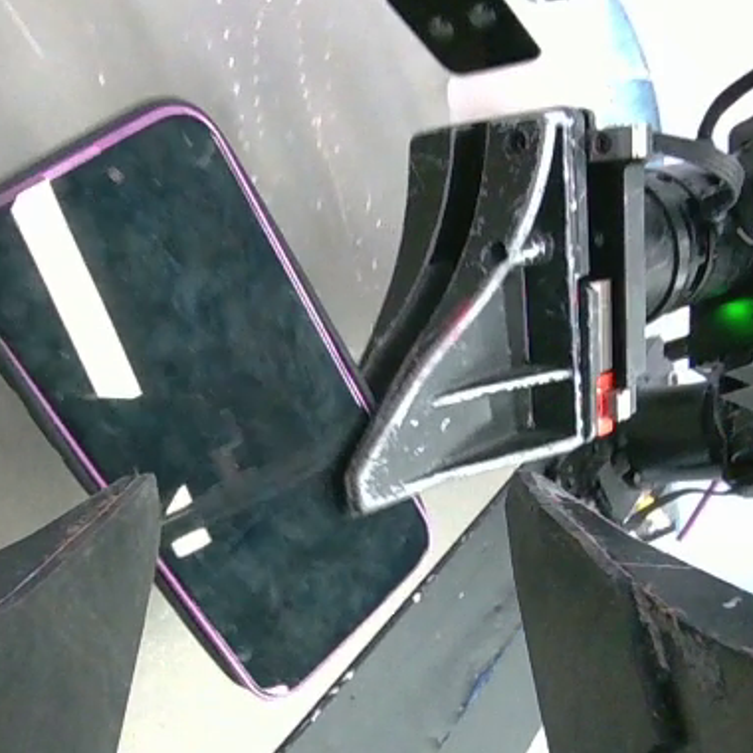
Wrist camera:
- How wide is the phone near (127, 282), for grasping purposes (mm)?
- Maybe 75mm.
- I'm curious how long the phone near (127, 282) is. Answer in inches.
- Approximately 5.8in.
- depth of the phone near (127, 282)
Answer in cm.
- 18.0cm from the camera.
